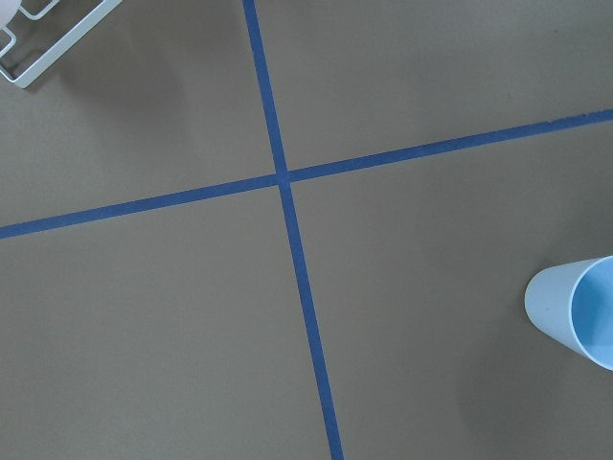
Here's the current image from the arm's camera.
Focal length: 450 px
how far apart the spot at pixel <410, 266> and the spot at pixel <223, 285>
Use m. Roughly 0.159 m.
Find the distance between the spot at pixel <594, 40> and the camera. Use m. About 0.386 m from the camera.
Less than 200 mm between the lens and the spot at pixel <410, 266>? No
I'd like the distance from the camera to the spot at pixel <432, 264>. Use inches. 14.9 in, roughly.
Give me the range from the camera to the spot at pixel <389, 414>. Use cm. Estimated at 37.3 cm.
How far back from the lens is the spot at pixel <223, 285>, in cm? I'd say 37.7 cm.
